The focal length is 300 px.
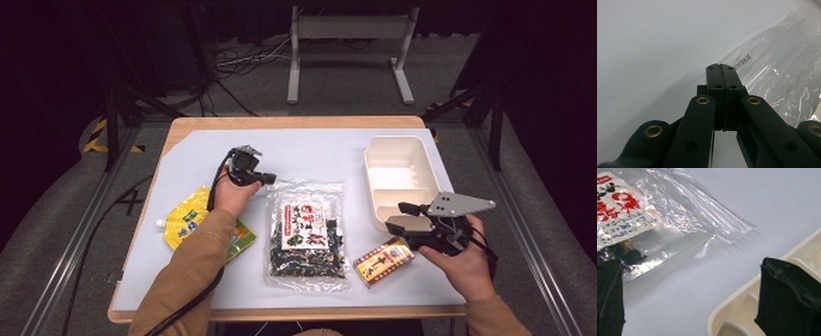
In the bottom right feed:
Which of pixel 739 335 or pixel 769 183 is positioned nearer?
pixel 739 335

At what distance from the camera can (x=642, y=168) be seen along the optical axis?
37.0 centimetres

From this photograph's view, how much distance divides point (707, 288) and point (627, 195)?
0.419 feet

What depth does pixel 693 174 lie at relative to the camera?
0.377 metres

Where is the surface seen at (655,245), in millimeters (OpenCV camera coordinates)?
(-53, -7, 285)

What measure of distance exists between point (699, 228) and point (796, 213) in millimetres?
116

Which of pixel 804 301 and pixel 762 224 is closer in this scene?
pixel 804 301

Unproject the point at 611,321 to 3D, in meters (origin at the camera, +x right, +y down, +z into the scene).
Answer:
(-0.026, 0.019, 0.077)

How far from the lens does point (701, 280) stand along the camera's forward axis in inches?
10.47

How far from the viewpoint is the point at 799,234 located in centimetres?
33.0

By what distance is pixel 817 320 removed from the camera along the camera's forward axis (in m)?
0.073

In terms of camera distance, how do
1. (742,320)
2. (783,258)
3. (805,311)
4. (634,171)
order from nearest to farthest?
(805,311) < (742,320) < (783,258) < (634,171)

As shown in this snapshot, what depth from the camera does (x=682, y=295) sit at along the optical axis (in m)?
0.252

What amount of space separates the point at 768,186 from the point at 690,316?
0.214 m

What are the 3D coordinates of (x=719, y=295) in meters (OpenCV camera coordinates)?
(0.008, 0.038, 0.258)

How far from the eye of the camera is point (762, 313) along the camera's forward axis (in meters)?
0.099

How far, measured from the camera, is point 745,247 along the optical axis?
0.302 metres

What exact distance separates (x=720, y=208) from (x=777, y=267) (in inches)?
9.82

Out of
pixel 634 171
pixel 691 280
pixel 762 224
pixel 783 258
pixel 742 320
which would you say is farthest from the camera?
pixel 634 171

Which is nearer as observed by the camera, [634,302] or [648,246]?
[634,302]

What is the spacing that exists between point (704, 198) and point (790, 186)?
115mm

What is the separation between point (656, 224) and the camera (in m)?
0.303

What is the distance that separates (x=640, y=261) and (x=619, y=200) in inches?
2.83
